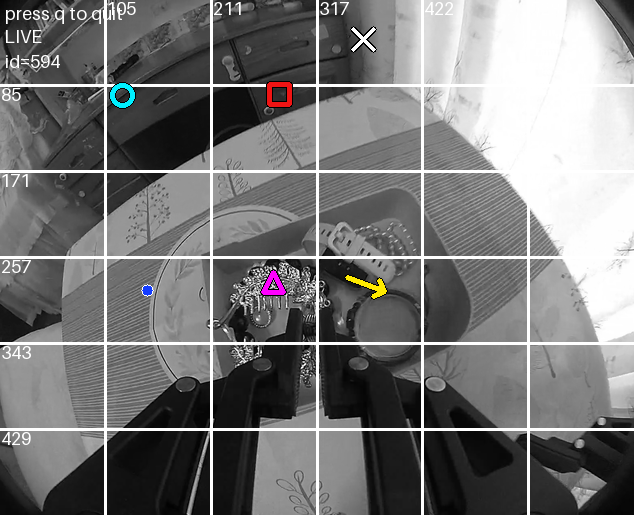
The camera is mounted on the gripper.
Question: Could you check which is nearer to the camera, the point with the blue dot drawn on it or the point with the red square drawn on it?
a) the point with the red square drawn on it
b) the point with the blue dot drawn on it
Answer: b

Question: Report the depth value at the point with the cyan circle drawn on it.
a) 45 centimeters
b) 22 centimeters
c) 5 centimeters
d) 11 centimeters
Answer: a

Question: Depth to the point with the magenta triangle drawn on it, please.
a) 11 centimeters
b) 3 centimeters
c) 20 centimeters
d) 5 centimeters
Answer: c

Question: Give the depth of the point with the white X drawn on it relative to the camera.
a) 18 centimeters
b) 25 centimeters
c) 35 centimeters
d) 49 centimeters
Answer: d

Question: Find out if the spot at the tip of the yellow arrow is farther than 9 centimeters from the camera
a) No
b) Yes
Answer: b

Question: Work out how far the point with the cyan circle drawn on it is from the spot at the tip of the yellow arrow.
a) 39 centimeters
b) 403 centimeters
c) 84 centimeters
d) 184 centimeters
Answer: c

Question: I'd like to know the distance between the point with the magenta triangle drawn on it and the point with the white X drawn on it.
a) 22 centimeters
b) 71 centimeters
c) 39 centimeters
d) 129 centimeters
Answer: b

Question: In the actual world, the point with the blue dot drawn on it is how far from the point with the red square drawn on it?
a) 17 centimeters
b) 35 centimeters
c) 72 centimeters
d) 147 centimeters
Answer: c

